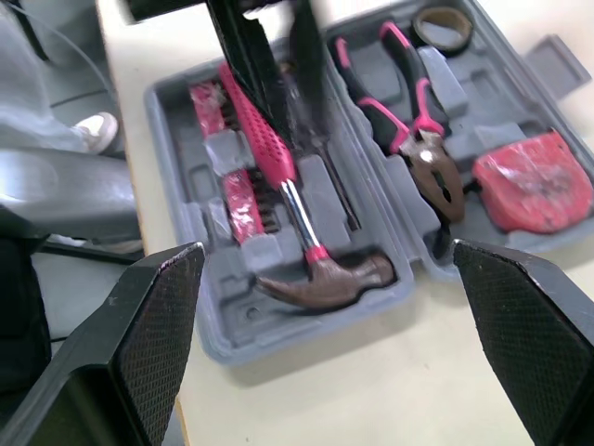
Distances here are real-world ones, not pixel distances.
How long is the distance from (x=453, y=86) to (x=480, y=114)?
0.03 meters

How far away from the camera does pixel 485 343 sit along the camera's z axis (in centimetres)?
8.8

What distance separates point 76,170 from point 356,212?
325 mm

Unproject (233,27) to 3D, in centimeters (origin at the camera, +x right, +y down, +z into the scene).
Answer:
(-2.6, -8.1, 14.9)

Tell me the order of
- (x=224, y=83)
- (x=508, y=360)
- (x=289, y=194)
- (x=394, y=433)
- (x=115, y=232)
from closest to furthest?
(x=508, y=360), (x=394, y=433), (x=289, y=194), (x=224, y=83), (x=115, y=232)

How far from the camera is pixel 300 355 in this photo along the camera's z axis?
0.659ft

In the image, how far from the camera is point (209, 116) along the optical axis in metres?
0.25

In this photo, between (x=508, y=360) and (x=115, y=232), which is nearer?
(x=508, y=360)

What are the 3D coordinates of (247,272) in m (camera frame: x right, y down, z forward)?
(-0.029, 0.029, 0.211)

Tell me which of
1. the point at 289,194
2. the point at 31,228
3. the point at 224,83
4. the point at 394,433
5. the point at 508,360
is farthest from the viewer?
the point at 31,228

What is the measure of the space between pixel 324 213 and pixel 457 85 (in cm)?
12.8

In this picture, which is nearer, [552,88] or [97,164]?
[552,88]

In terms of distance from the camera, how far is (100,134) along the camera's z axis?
44.09 inches

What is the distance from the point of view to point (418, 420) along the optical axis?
0.613 feet

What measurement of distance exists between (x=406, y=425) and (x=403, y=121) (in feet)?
0.60

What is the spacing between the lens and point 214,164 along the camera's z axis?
23.5cm

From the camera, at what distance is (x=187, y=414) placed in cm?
19.6

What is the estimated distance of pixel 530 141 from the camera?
22.0 cm

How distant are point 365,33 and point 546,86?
128mm

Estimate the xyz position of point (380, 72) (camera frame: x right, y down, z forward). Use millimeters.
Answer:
(59, -108, 260)

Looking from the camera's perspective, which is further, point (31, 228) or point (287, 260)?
point (31, 228)

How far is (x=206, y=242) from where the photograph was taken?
223 millimetres

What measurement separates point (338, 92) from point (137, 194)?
6.08 inches
